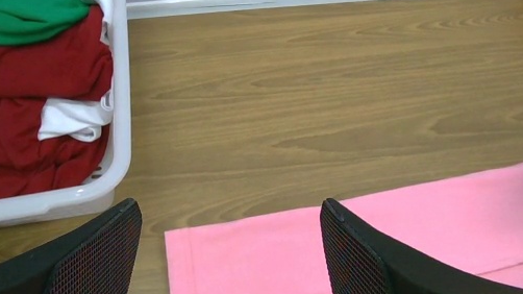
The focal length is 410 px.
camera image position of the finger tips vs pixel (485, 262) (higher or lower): higher
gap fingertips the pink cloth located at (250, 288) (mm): 246
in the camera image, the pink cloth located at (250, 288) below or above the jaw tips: below
